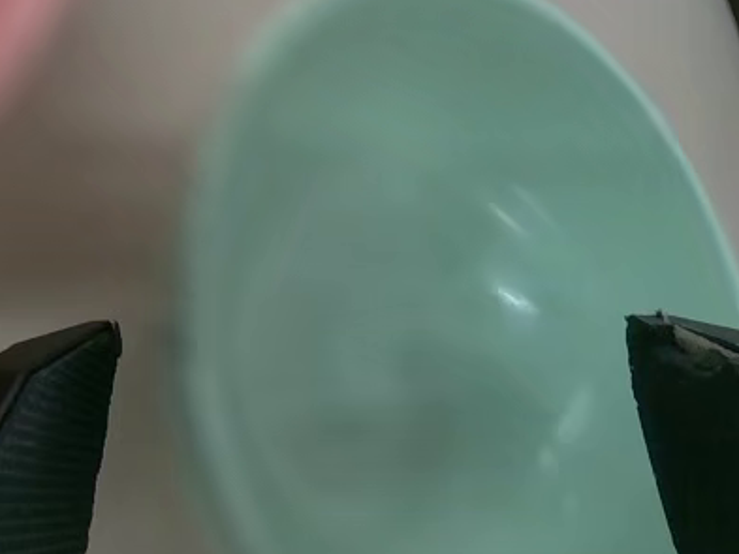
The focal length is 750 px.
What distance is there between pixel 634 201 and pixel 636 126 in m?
0.02

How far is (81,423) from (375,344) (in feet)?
0.27

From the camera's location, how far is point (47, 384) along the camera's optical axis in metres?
0.07

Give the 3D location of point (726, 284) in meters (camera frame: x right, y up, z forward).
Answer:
(0.079, -0.002, 0.171)

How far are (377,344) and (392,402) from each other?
0.041ft

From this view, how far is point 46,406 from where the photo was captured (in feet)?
0.24

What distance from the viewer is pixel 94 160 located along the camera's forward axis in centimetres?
12.3

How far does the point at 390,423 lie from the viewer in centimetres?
15.7

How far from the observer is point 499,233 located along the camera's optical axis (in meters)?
0.18

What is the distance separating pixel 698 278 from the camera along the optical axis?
173 millimetres

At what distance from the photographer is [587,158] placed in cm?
17.6

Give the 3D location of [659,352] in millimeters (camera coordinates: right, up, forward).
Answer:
(36, -9, 97)

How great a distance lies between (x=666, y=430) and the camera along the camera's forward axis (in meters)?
0.10

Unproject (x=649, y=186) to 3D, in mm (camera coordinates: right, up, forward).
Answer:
(64, 21, 176)

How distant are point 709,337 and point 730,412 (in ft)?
0.04

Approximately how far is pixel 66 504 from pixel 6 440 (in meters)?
0.02

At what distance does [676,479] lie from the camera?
0.09m
